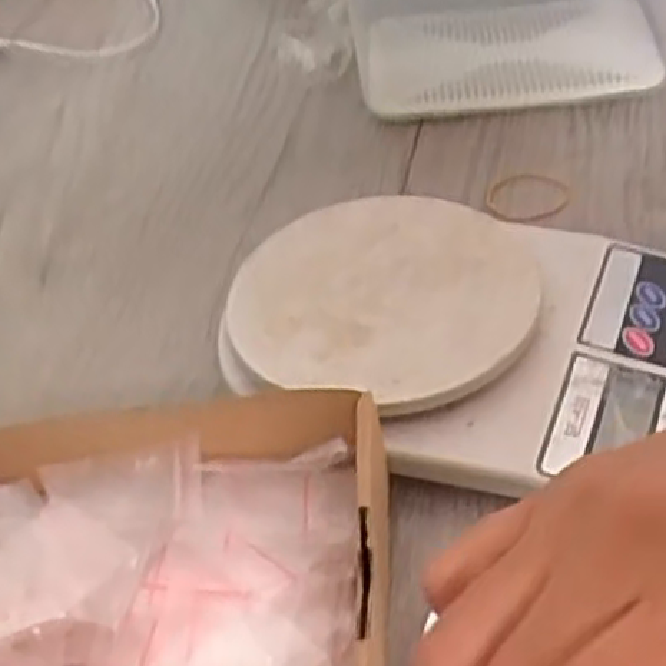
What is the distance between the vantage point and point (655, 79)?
0.599 m

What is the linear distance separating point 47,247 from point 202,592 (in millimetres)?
264

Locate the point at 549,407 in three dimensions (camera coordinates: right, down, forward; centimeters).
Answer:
(8.7, 3.0, 40.9)

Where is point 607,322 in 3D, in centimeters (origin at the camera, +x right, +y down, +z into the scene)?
(12.0, -0.4, 44.5)

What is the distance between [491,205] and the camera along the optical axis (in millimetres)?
548

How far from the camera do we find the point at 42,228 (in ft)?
1.893

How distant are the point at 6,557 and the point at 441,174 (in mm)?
318

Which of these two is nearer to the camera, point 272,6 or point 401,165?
point 401,165

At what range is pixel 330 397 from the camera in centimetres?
38.3

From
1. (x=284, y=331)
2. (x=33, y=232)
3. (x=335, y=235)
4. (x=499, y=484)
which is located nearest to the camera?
(x=499, y=484)

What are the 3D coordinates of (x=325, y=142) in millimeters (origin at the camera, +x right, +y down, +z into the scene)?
(-2, -107, 608)

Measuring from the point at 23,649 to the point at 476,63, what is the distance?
1.381ft

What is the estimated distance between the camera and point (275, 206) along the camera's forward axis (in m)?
0.573

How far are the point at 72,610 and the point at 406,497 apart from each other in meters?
0.130

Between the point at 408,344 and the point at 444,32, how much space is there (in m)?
0.332

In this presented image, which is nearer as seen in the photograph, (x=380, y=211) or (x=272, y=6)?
(x=380, y=211)

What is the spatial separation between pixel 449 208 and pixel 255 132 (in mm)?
174

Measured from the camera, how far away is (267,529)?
1.207ft

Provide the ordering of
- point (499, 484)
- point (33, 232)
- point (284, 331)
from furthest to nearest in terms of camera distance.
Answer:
point (33, 232) > point (284, 331) > point (499, 484)

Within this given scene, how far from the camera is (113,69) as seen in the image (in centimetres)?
68.6

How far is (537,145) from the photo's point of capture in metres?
0.577

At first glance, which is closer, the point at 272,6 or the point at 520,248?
the point at 520,248

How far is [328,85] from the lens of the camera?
24.47 inches
